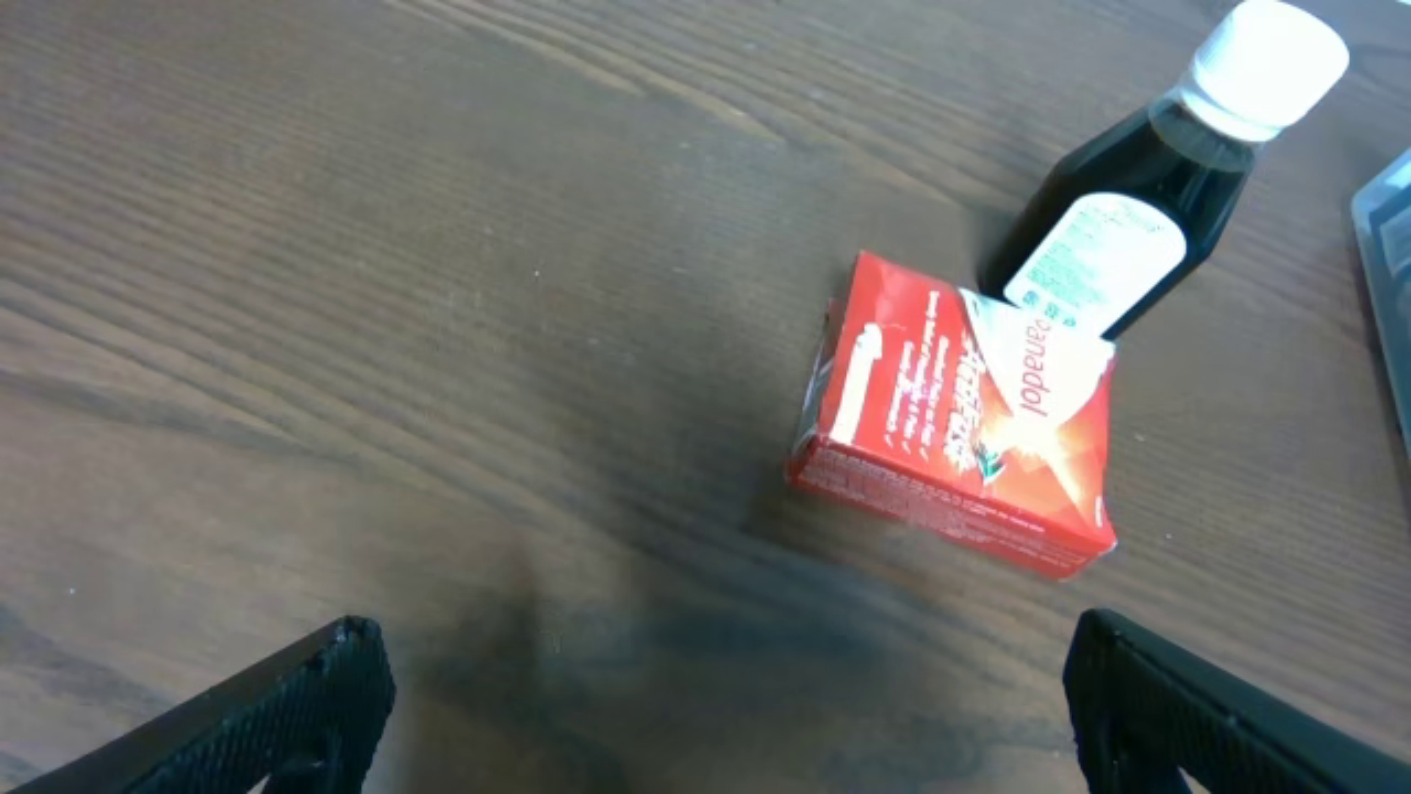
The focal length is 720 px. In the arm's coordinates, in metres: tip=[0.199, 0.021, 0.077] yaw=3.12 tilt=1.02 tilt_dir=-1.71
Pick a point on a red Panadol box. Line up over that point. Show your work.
Red Panadol box: pixel (953, 433)
Spot straight below the gripper: (632, 733)
Gap right in the picture ≈ 0.078 m
Gap up in the picture ≈ 0.073 m
Picture right, in the arm's axes = (cos(yaw), sin(yaw)) = (cos(3.12), sin(3.12)) = (-1.000, 0.022)
Picture up, in the arm's axes = (-sin(yaw), cos(yaw)) = (-0.022, -1.000)
Move = gap right × picture right + gap up × picture up = 0.078 × (-1.000, 0.022) + 0.073 × (-0.022, -1.000) = (-0.080, -0.071) m
Goal = tip + move = (0.199, 0.021) + (-0.080, -0.071) = (0.119, -0.050) m
Length of the move = √((-0.080)² + (-0.071)²) = 0.107 m
Lined up to begin with (within 0.02 m)? 0.107 ≥ 0.02, so no
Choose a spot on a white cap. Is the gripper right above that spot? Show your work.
White cap: pixel (1271, 58)
Spot straight below the gripper: (632, 733)
Gap right in the picture ≈ 0.134 m
Gap up in the picture ≈ 0.142 m
Picture right, in the arm's axes = (cos(yaw), sin(yaw)) = (cos(3.12), sin(3.12)) = (-1.000, 0.022)
Picture up, in the arm's axes = (-sin(yaw), cos(yaw)) = (-0.022, -1.000)
Move = gap right × picture right + gap up × picture up = 0.134 × (-1.000, 0.022) + 0.142 × (-0.022, -1.000) = (-0.137, -0.139) m
Goal = tip + move = (0.199, 0.021) + (-0.137, -0.139) = (0.062, -0.118) m
Length of the move = √((-0.137)² + (-0.139)²) = 0.195 m
Lined up (within 0.02 m)? 0.195 ≥ 0.02, so no
